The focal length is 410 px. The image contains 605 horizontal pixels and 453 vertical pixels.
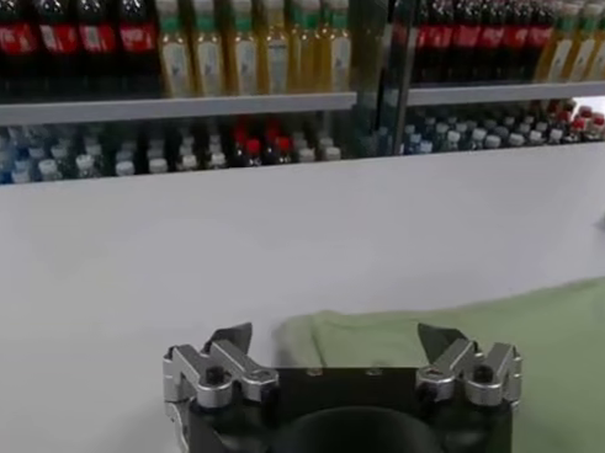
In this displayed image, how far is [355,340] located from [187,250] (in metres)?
0.152

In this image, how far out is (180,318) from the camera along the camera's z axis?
265 mm

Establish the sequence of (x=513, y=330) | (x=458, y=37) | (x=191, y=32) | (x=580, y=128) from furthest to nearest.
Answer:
(x=580, y=128)
(x=458, y=37)
(x=191, y=32)
(x=513, y=330)

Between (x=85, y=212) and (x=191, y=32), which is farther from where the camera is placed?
(x=191, y=32)

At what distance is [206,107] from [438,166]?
597 mm

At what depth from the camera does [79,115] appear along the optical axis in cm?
84.4

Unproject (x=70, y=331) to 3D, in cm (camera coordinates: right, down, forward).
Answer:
(-14.4, 6.5, 25.2)

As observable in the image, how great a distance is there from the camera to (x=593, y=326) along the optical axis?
26.9 cm

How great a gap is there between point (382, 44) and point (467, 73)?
31.7 centimetres

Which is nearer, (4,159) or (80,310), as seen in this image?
(80,310)

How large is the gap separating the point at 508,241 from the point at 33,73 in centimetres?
90.5

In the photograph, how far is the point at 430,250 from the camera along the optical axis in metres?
0.334

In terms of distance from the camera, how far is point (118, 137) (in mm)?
1059

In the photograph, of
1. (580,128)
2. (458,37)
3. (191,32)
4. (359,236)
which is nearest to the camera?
(359,236)

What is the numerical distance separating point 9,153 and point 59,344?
0.949 meters

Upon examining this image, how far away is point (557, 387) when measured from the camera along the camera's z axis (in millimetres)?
229

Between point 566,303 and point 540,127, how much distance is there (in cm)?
113.8

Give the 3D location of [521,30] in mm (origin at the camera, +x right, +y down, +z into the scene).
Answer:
(546, -488, 999)

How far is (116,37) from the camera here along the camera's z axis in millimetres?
811

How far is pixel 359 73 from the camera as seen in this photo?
0.939m

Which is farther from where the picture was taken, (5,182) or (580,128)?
(580,128)

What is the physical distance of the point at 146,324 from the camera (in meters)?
0.260

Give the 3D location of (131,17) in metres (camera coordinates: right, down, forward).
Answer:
(-0.333, -0.406, 0.799)
